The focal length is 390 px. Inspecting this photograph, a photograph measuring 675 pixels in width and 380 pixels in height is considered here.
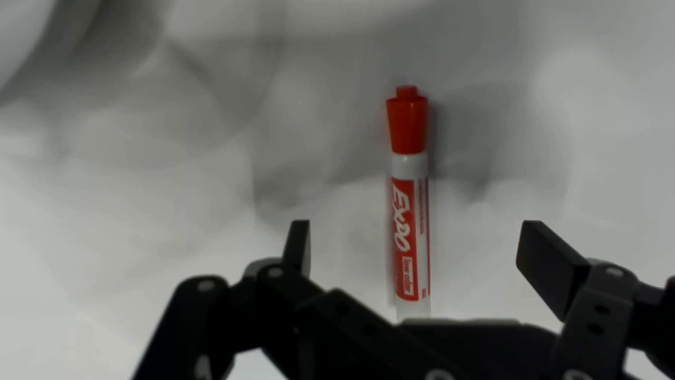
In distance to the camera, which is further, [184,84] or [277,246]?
[277,246]

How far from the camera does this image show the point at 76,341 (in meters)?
0.220

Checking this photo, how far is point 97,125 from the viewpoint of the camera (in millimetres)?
177

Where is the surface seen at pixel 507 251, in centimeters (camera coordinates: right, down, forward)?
(9.0, 3.2, 20.9)

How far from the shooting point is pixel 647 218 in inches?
8.04

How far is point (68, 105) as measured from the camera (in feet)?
0.570

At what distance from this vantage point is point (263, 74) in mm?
172

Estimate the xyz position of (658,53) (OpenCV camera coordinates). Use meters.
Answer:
(0.143, -0.062, 0.174)

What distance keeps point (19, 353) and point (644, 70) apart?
0.357 metres

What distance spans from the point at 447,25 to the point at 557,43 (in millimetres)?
50

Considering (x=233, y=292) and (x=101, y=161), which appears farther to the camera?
(x=101, y=161)

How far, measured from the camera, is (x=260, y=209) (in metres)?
0.195

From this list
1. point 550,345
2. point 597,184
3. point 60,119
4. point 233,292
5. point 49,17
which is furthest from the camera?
point 597,184

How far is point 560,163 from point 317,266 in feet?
0.439

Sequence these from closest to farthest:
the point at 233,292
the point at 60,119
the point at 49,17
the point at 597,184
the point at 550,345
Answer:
1. the point at 550,345
2. the point at 233,292
3. the point at 49,17
4. the point at 60,119
5. the point at 597,184

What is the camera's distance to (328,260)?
207mm

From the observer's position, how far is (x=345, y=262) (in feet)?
0.681

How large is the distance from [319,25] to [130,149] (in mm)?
105

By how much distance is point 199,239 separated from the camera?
0.200m

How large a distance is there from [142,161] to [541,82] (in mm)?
190

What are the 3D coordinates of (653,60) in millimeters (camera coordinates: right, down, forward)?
(141, -59, 175)

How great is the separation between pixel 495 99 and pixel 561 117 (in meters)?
0.034

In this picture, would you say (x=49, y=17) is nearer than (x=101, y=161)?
Yes
